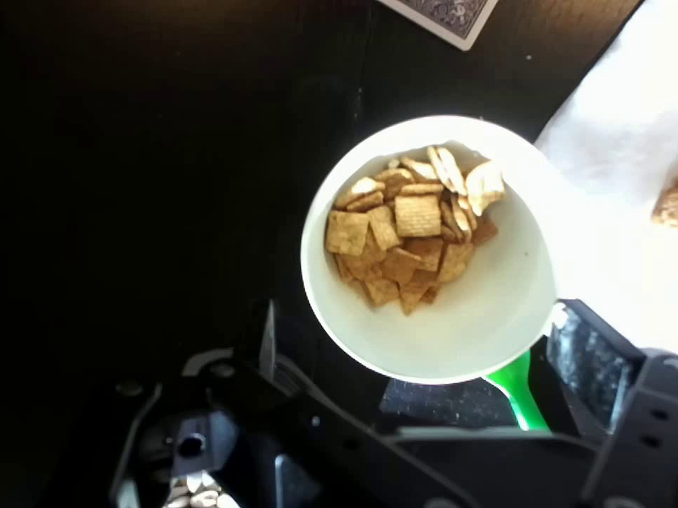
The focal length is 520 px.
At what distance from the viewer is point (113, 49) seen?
0.863 feet

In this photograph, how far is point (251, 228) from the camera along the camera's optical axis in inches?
11.12

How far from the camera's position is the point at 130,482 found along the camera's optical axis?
3.22 inches

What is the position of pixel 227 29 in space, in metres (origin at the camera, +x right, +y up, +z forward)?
(-0.056, 0.113, 0.259)

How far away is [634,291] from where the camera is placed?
28.6 centimetres

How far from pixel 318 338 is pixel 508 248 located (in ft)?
0.38

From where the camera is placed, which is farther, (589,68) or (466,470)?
(589,68)

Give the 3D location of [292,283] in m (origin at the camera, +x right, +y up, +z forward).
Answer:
(-0.027, -0.017, 0.289)

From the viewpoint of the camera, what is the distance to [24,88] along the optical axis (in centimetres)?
26.9

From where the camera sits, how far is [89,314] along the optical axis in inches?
11.73

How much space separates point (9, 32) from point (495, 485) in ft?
1.00

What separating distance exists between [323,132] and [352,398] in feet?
0.51

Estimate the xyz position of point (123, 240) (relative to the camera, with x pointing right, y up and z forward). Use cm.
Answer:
(-12.1, 0.7, 28.7)

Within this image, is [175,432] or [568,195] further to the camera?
[568,195]

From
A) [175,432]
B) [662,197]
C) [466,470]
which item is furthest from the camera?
[662,197]

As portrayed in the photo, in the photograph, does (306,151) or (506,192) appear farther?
(306,151)

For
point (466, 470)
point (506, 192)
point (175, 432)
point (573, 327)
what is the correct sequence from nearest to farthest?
1. point (466, 470)
2. point (175, 432)
3. point (573, 327)
4. point (506, 192)

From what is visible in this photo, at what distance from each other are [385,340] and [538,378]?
0.11 m

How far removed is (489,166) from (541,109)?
59mm

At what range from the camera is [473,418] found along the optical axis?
30.8 cm

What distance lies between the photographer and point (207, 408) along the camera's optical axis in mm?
108

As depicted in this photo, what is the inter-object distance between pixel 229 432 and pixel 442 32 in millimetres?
220

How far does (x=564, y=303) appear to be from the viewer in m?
0.15
